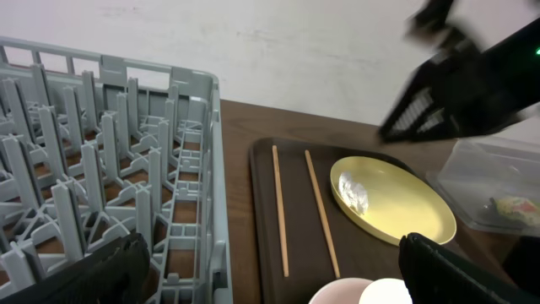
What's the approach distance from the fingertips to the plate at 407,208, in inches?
10.3 in
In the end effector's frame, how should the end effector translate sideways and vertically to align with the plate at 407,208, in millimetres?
Right: 204 mm, then down: 183 mm
